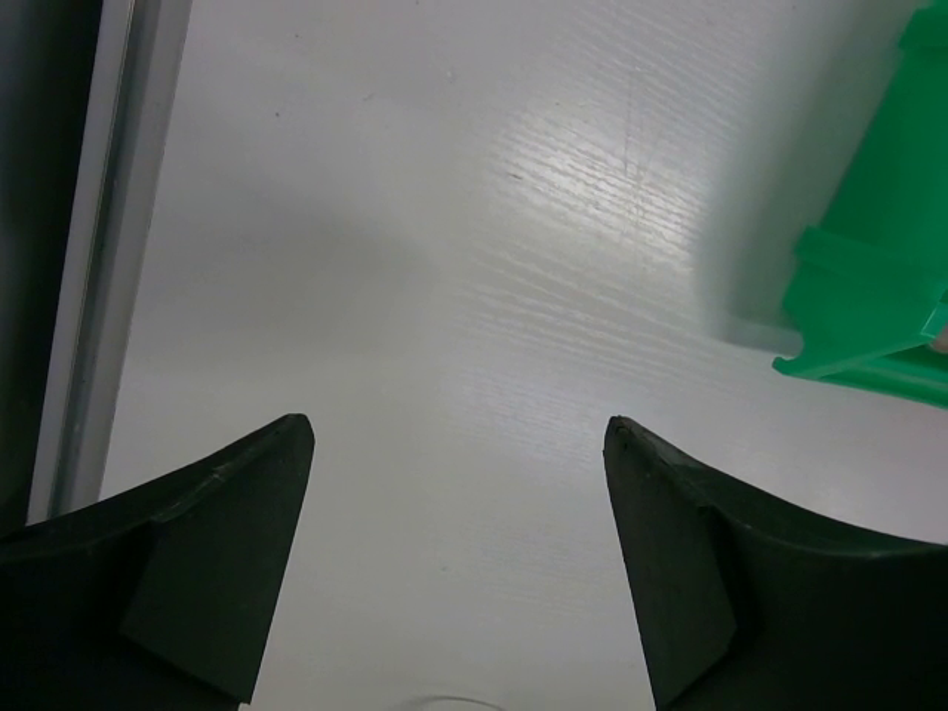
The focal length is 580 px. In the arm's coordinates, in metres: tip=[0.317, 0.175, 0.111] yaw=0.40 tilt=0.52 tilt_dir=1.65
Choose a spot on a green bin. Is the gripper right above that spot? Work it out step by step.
Green bin: at (867, 283)
Where the gripper would land: (420, 310)
Error right in the image ≈ 0.172 m
Error up in the image ≈ 0.014 m
Image right, in the arm's axes = (cos(yaw), sin(yaw)) = (cos(0.40), sin(0.40)) = (0.921, 0.389)
Image up, in the arm's axes = (-sin(yaw), cos(yaw)) = (-0.389, 0.921)
Move = error right · image right + error up · image up = 0.172 · (0.921, 0.389) + 0.014 · (-0.389, 0.921) = (0.153, 0.080) m
New position = tip + move = (0.317, 0.175) + (0.153, 0.080) = (0.470, 0.255) m
Distance to move = √(0.153² + 0.080²) = 0.173 m
Lined up (within 0.02 m)? 0.173 ≥ 0.02, so no
